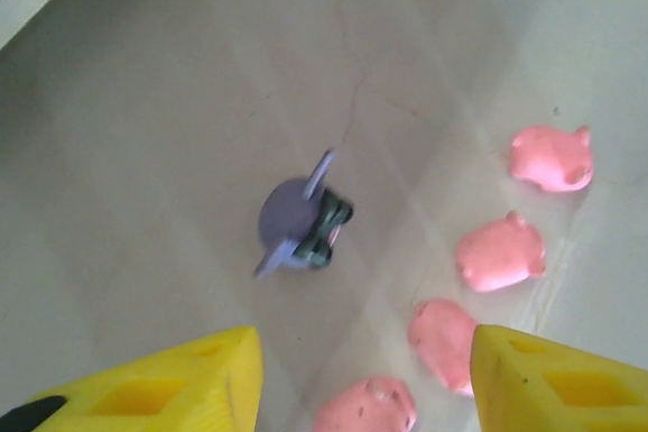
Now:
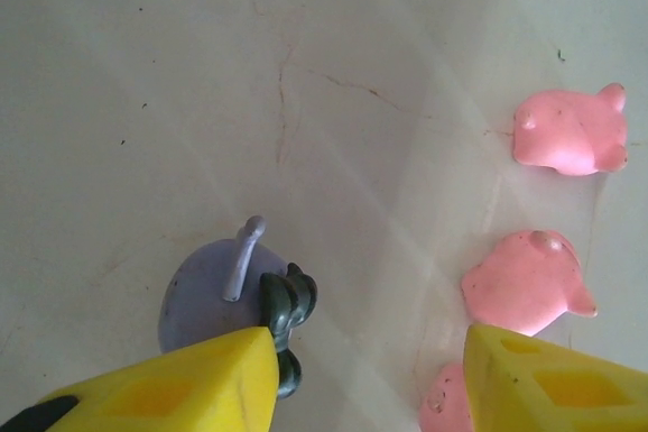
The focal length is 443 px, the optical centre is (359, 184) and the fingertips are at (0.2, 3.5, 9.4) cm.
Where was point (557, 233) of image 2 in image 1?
[530, 223]
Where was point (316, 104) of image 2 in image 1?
[375, 114]
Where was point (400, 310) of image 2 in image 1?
[408, 257]
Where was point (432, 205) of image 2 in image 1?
[442, 192]
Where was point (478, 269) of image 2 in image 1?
[468, 239]
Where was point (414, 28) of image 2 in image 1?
[449, 76]
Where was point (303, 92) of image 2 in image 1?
[367, 105]
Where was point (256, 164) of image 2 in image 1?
[328, 142]
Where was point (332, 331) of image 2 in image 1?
[357, 260]
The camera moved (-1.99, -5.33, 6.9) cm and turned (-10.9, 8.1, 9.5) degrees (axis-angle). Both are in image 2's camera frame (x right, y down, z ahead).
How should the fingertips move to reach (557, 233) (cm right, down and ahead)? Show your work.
Match in image 1: (530, 223)
Lens distortion: small
Corrected for the turn = (530, 223) rotated by (10.9, -8.1, -9.5) degrees = (459, 116)
Disparity in y = 116 - 233 = -117 px
Pixels from centre = 116 - 184 = -68 px
Depth = (focal length * move down - pixels from centre * move ahead) / disparity = (443 * (-5.33) - (-68) * 6.9) / (-117) = (-2361.19 - (-469.2)) / (-117) = -1891.99 / (-117) = 16.2 cm
Right of the camera = (x - centre x) * depth / focal length = (557 - 359) * 16.2 / 443 = 7.2 cm
Down from the camera = (y - centre y) * depth / focal length = (233 - 184) * 16.2 / 443 = 1.8 cm
Offset = (right, down, depth) - fingertips = (7.2, 1.8, 16.2) - (0.2, 3.5, 9.4) = (7.0, -1.7, 6.8) cm
Would closing now pinch that exact spot? no
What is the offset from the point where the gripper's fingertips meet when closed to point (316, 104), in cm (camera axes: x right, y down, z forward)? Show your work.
Match in image 1: (375, 114)
Lens distortion: small
Corrected for the turn = (375, 114) rotated by (10.9, -8.1, -9.5) degrees = (292, 27)
Disparity in y = 27 - 104 = -77 px
Pixels from centre = 27 - 184 = -157 px
Depth = (focal length * move down - pixels from centre * move ahead) / disparity = (443 * (-5.33) - (-157) * 6.9) / (-77) = (-2361.19 - (-1083.3)) / (-77) = -1277.89 / (-77) = 16.6 cm
Right of the camera = (x - centre x) * depth / focal length = (316 - 359) * 16.6 / 443 = -1.6 cm
Down from the camera = (y - centre y) * depth / focal length = (104 - 184) * 16.6 / 443 = -3.0 cm
Offset = (right, down, depth) - fingertips = (-1.6, -3.0, 16.6) - (0.2, 3.5, 9.4) = (-1.8, -6.5, 7.2) cm
Would closing now pinch that exact spot? no
